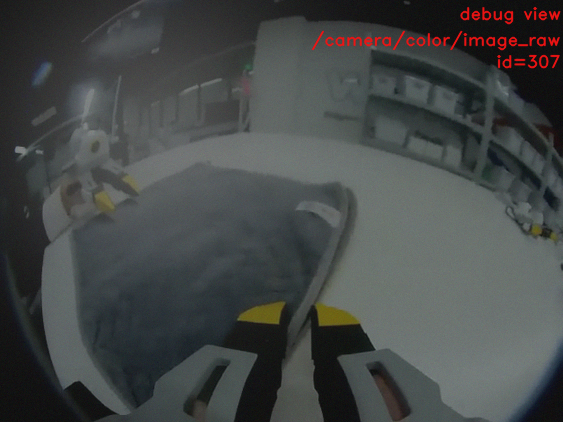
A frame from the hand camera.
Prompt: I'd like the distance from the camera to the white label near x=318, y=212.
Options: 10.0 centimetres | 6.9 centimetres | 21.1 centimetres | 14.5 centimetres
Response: 21.1 centimetres

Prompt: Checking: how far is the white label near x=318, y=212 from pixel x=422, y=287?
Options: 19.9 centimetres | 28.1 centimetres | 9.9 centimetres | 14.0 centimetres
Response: 14.0 centimetres

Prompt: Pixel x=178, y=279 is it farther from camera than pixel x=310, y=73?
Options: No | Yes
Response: No

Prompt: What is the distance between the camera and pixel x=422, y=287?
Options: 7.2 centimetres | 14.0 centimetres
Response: 14.0 centimetres

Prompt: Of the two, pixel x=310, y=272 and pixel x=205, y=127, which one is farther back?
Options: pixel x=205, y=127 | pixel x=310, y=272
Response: pixel x=205, y=127

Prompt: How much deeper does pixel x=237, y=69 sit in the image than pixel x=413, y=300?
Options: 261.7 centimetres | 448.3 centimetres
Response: 261.7 centimetres

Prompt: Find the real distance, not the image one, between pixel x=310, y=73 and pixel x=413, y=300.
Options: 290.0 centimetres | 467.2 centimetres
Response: 290.0 centimetres

